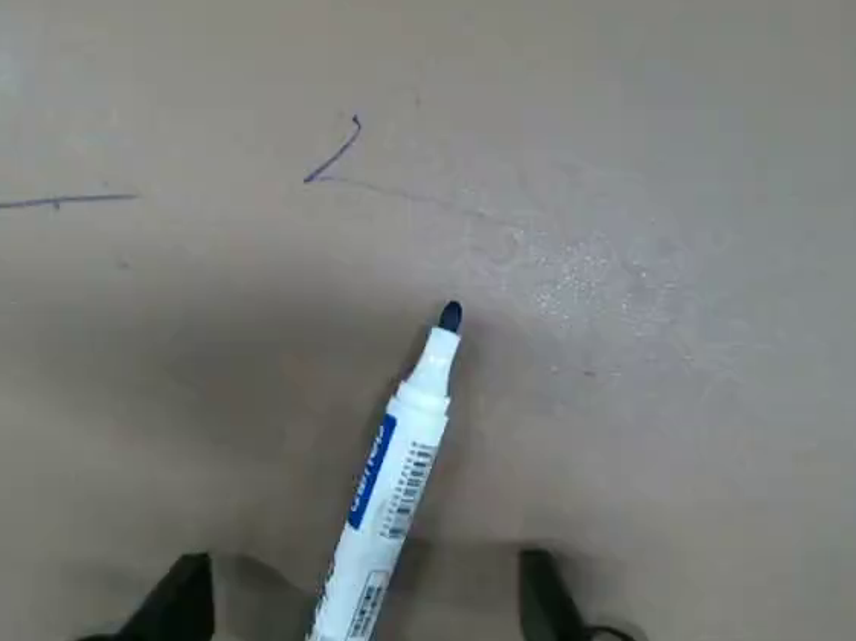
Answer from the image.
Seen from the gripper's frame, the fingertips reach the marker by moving 0 cm to the right, 2 cm up and 1 cm back.
